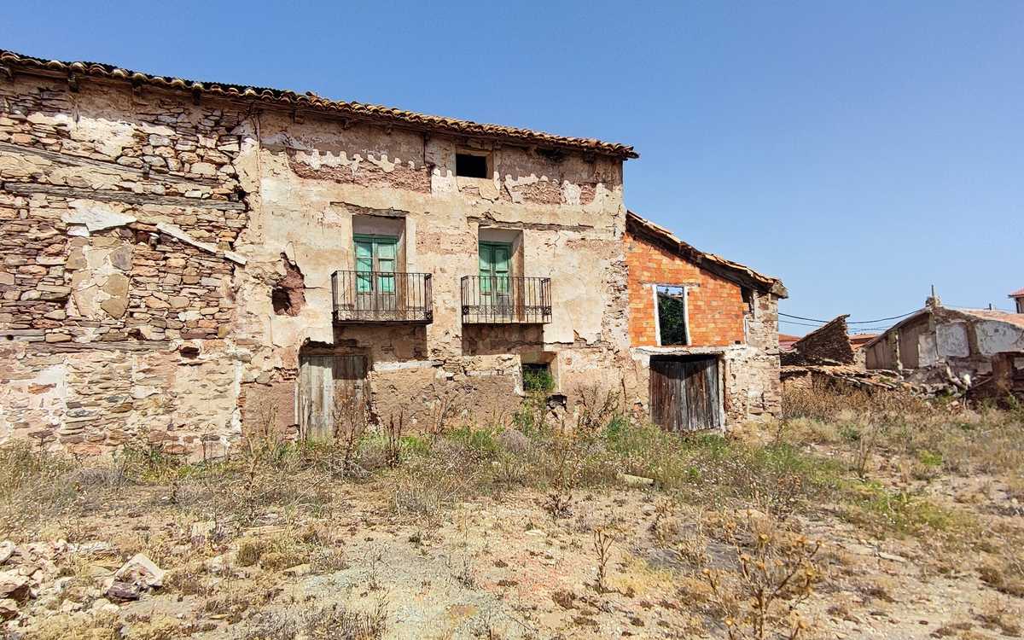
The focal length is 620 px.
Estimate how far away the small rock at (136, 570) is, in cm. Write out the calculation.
Edge pixels: (117, 570), (163, 584)
Physical size ≈ 35.6 cm
Size in the image = sqrt((163 - 117)^2 + (584 - 570)^2) = 48 px
Distance from the camera = focal length * physical size / size in the image = 620 * 35.6 / 48 = 459.8 cm
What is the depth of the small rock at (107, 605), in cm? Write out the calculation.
Edge pixels: (90, 608), (120, 608)
Physical size ≈ 20.8 cm
Size in the image = 120 - 90 = 30 px
Distance from the camera = focal length * physical size / size in the image = 620 * 20.8 / 30 = 429.9 cm
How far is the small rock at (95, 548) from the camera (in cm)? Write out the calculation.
Edge pixels: (77, 550), (113, 547)
Physical size ≈ 31.4 cm
Size in the image = sqrt((113 - 77)^2 + (550 - 547)^2) = 36 px
Distance from the camera = focal length * physical size / size in the image = 620 * 31.4 / 36 = 540.8 cm
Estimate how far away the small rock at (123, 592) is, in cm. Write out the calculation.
Edge pixels: (107, 588), (141, 595)
Physical size ≈ 24.6 cm
Size in the image = sqrt((141 - 107)^2 + (595 - 588)^2) = 35 px
Distance from the camera = focal length * physical size / size in the image = 620 * 24.6 / 35 = 435.8 cm
